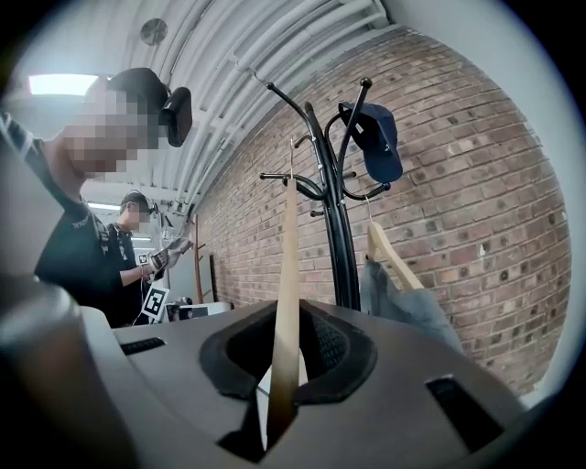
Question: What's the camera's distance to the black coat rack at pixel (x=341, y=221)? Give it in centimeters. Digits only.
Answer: 28.2

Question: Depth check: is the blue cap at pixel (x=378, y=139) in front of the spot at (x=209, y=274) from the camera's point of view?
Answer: Yes.

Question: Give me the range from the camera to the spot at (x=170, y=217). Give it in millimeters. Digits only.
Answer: 2563

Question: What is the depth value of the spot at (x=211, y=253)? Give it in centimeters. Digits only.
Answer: 171.7

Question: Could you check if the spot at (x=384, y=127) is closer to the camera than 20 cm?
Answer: No.

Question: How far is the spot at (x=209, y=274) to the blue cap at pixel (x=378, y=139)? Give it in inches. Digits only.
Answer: 75.4

